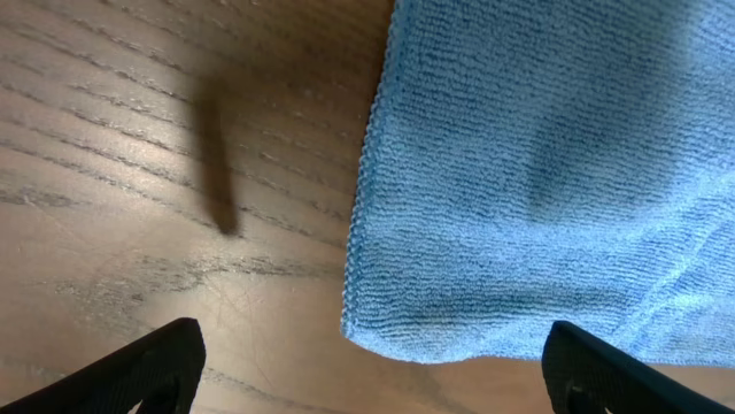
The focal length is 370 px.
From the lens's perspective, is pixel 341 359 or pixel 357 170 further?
pixel 341 359

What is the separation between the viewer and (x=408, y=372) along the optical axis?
0.526 feet

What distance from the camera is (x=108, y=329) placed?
0.407ft

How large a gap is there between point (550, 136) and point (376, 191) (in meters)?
0.059

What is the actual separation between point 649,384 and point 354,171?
84mm

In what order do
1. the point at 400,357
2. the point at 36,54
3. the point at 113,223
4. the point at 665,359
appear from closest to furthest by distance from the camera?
the point at 36,54 < the point at 113,223 < the point at 400,357 < the point at 665,359

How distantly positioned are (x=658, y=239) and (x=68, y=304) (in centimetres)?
21.6

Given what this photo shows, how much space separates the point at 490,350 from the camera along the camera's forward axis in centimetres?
15.1

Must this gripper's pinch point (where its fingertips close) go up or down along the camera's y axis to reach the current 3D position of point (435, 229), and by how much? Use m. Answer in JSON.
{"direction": "up", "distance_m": 0.026}

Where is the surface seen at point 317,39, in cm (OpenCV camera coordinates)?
(-1.4, -4.3, 9.6)

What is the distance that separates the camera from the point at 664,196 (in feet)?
0.460

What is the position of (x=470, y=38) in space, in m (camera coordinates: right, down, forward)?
(0.027, -0.046, 0.102)

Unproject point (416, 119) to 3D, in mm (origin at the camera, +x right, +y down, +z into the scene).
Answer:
(13, -26, 110)

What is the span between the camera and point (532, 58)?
107 mm

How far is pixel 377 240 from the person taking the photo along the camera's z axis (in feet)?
0.403

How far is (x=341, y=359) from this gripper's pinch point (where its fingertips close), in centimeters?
6.2

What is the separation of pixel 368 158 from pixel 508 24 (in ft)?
0.175

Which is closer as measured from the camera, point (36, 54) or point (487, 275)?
point (36, 54)

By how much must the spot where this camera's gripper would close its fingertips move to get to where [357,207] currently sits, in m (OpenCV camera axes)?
(-0.003, -0.034, 0.022)

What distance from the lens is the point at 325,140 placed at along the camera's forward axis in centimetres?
10.8

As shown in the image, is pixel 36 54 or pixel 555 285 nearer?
pixel 36 54

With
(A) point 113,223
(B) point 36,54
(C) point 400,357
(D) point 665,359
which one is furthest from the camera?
(D) point 665,359

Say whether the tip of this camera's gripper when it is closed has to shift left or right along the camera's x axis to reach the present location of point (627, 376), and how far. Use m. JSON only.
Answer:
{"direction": "right", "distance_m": 0.047}

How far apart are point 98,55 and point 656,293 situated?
0.716 feet

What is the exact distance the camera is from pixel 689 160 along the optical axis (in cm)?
13.4

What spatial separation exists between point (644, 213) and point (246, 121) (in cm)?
14.8

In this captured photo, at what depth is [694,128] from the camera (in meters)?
0.128
